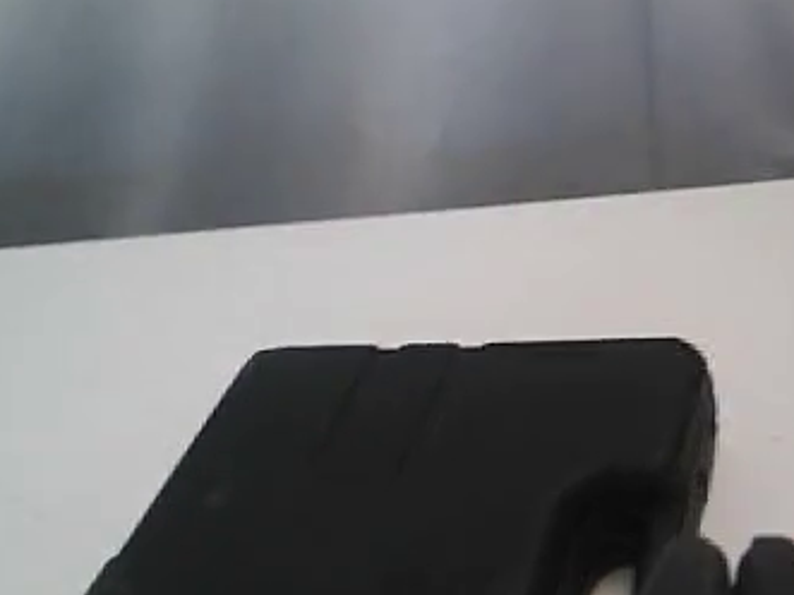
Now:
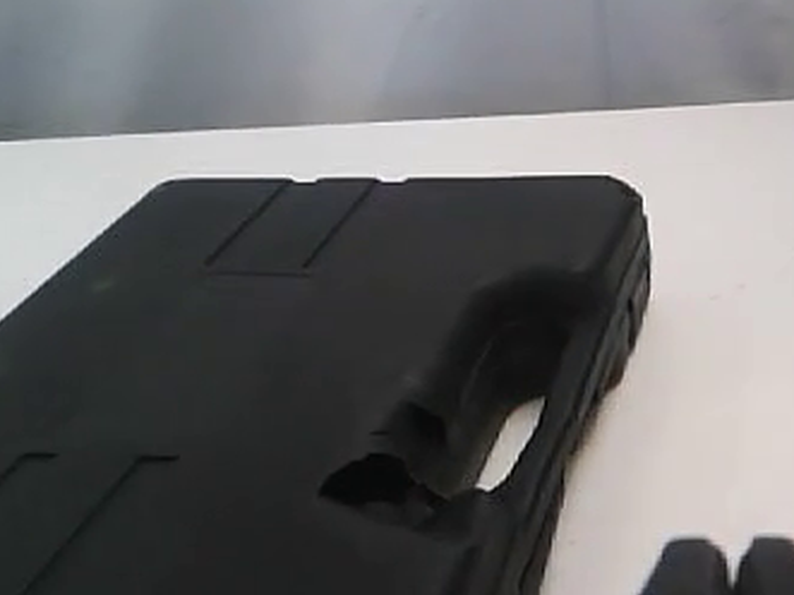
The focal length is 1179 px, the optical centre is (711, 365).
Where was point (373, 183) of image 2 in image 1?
[453, 351]
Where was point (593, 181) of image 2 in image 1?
[660, 345]
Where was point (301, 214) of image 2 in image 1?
[389, 396]
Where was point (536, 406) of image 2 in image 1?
[618, 585]
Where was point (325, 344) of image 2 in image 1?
[428, 570]
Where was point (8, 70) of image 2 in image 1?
[73, 140]
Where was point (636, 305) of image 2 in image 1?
[706, 468]
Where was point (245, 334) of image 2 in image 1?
[354, 558]
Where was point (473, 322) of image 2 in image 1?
[560, 530]
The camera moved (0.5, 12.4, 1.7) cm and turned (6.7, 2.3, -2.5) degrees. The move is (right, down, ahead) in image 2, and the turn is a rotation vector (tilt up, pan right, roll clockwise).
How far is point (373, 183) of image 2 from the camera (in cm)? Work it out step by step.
In image 1: (453, 351)
Lens distortion: small
With the camera's turn undone = (453, 351) rotated by (-6.7, -2.3, 2.5) degrees = (399, 477)
Disparity in y = 477 - 183 = 294 px
Pixels from centre = 477 - 365 = 112 px
Depth = (focal length * move down - pixels from centre * move ahead) / disparity = (1179 * 12.4 - 112 * 1.7) / 294 = (14619.6 - 190.4) / 294 = 14429.2 / 294 = 49.1 cm
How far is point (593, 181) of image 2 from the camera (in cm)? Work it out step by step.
In image 1: (660, 345)
Lens distortion: small
With the camera's turn undone = (660, 345) rotated by (-6.7, -2.3, 2.5) degrees = (610, 480)
Disparity in y = 480 - 181 = 299 px
Pixels from centre = 480 - 365 = 115 px
Depth = (focal length * move down - pixels from centre * move ahead) / disparity = (1179 * 12.4 - 115 * 1.7) / 299 = (14619.6 - 195.5) / 299 = 14424.1 / 299 = 48.2 cm
